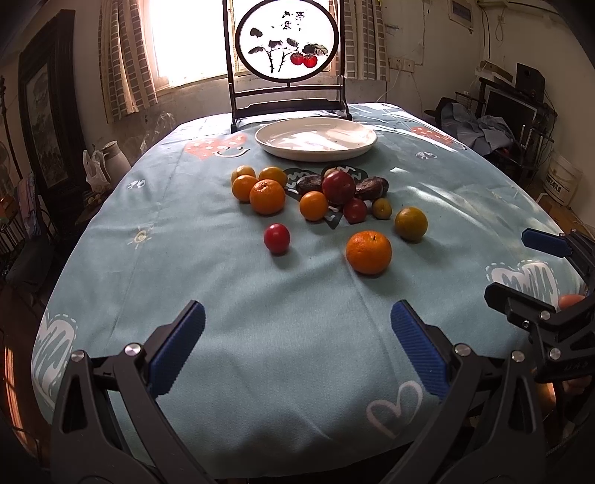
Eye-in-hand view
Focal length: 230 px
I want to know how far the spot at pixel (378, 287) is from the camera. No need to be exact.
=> The distance between the lens and the spot at pixel (378, 287) is 20cm.
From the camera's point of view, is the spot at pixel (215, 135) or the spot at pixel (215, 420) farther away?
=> Comparing the spot at pixel (215, 420) with the spot at pixel (215, 135), the object at greater depth is the spot at pixel (215, 135).
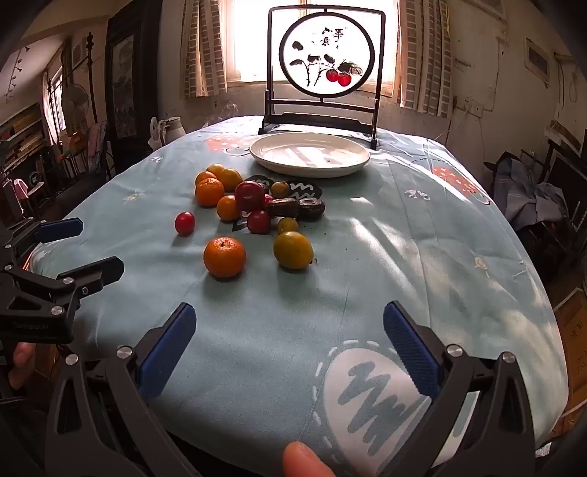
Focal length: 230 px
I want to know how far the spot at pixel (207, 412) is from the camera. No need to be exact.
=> The distance between the lens and the spot at pixel (207, 412) is 11cm.
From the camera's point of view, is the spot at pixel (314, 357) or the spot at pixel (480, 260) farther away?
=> Comparing the spot at pixel (480, 260) with the spot at pixel (314, 357), the object at greater depth is the spot at pixel (480, 260).
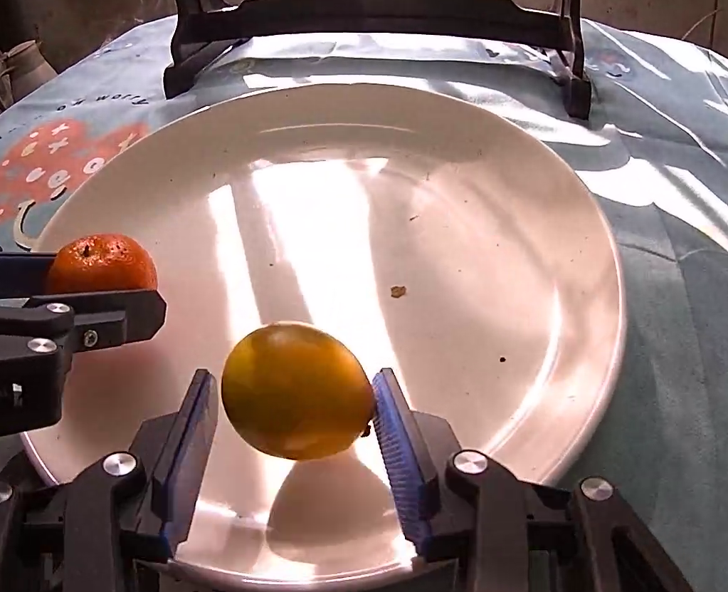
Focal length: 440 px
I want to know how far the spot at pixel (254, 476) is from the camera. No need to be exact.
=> The distance between the lens and the spot at pixel (254, 476) is 13cm.
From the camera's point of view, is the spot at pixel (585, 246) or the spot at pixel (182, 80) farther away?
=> Comparing the spot at pixel (182, 80) with the spot at pixel (585, 246), the object at greater depth is the spot at pixel (182, 80).
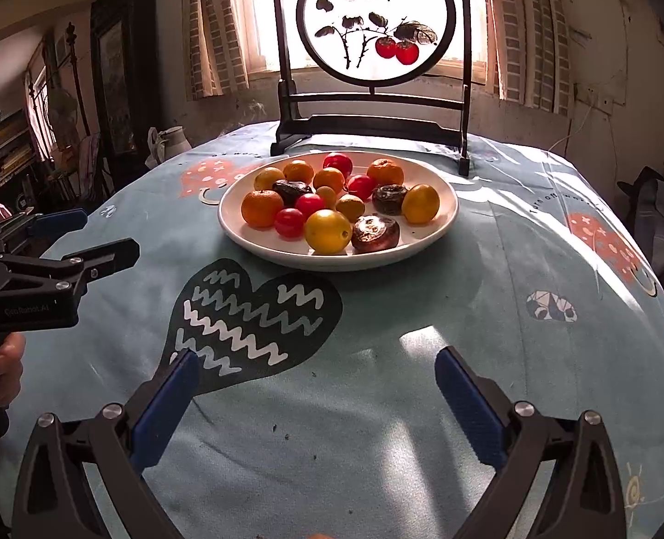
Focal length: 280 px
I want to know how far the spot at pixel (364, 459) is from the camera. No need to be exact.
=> The distance between the lens and the spot at pixel (364, 459) is 12cm.
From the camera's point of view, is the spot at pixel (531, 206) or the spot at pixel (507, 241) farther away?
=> Comparing the spot at pixel (507, 241) with the spot at pixel (531, 206), the object at greater depth is the spot at pixel (531, 206).
